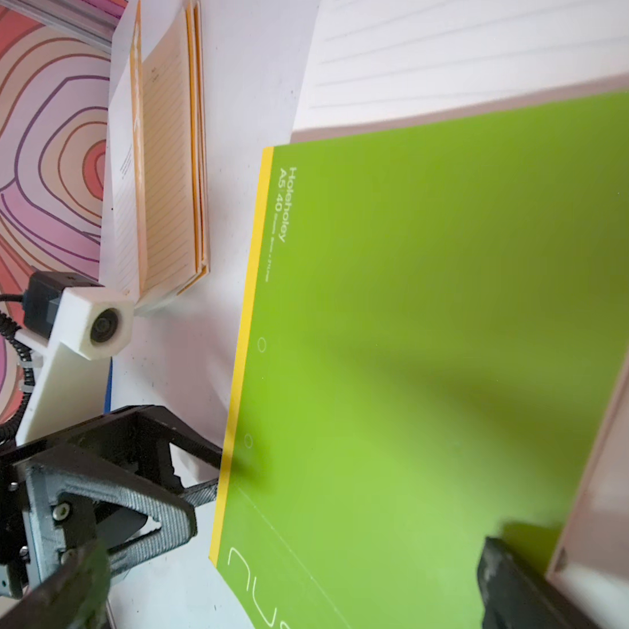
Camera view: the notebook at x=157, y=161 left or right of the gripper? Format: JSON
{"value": "left"}
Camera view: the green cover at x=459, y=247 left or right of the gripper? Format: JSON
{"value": "right"}
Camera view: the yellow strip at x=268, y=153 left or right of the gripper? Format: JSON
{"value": "left"}
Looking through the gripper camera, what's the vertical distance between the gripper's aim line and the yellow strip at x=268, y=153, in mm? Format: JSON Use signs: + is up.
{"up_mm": 81}
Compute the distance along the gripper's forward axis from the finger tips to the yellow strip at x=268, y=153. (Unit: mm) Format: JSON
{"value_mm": 150}
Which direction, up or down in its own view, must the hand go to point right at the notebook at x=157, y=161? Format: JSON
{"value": "up"}
